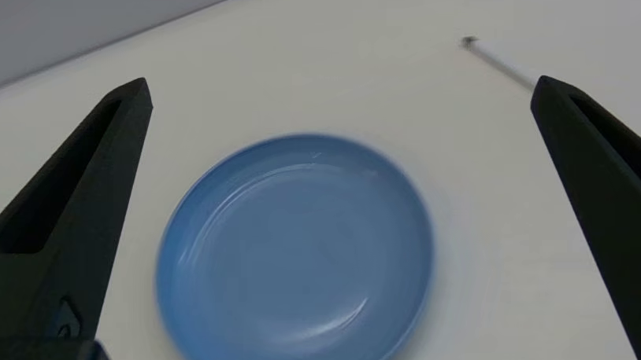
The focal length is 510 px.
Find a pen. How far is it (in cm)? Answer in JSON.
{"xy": [498, 62], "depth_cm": 47.1}
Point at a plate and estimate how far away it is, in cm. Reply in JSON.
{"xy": [294, 255], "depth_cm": 37.7}
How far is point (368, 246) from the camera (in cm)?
37.1
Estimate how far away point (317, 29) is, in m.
0.55
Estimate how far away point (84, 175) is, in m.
0.09
